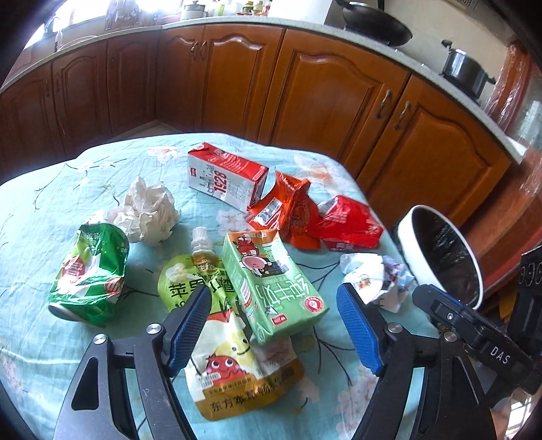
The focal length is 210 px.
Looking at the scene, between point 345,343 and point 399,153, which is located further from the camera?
point 399,153

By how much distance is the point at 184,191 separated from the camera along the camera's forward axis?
22.3 cm

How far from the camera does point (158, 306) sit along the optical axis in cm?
14.2

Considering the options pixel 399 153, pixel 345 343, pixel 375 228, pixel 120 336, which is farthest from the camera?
pixel 399 153

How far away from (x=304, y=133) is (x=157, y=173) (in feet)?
2.125

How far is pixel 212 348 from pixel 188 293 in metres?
0.045

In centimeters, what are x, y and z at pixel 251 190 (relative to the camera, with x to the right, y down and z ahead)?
(-2.2, -4.0, 19.9)

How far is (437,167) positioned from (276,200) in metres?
0.651

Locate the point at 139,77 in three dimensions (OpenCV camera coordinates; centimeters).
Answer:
(-83.5, -96.2, 81.8)

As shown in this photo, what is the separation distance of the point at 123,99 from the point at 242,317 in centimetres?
145.1

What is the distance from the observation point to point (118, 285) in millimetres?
113

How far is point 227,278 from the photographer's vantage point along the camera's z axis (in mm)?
167

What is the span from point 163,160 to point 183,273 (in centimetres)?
18.7

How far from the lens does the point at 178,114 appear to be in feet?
3.393

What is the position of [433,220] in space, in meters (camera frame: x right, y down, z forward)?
(0.303, -0.022, 0.311)

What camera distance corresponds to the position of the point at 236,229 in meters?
0.207

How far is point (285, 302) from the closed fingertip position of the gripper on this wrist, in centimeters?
1.4

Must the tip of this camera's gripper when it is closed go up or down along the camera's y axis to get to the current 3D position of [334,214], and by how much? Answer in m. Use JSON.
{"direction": "up", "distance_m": 0.051}

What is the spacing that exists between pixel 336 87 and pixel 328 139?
0.678 ft

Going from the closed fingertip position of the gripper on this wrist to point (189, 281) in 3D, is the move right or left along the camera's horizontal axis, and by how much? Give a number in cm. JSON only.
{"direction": "left", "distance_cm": 6.4}

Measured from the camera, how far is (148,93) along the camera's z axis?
3.155ft

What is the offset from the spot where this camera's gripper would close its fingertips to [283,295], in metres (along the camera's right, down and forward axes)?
(0.006, 0.008, 0.005)

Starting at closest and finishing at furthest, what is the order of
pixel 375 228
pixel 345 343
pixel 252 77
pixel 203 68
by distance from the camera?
pixel 345 343 → pixel 375 228 → pixel 252 77 → pixel 203 68

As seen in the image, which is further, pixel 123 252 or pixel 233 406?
pixel 123 252

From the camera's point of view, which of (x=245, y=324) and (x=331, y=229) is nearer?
(x=245, y=324)

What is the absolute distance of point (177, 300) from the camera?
0.132 m

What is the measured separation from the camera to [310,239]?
8.16 inches
